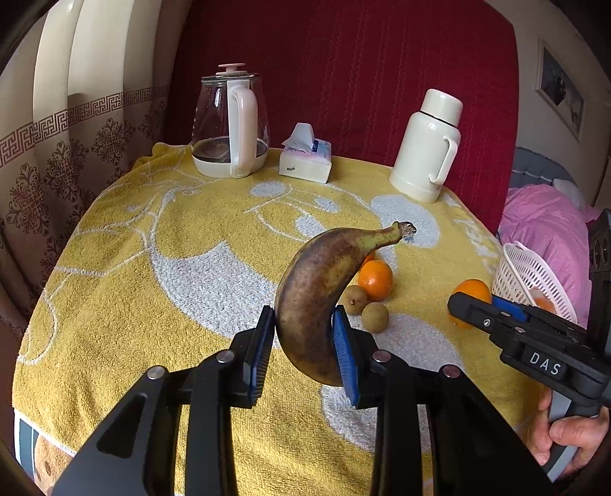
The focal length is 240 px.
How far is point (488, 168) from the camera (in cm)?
86.5
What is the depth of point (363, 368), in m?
0.074
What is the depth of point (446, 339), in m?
0.205
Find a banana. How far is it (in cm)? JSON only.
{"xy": [319, 272], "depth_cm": 11.3}
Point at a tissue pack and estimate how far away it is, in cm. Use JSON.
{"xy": [306, 155], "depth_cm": 39.4}
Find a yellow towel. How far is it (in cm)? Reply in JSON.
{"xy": [175, 260], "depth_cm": 22.9}
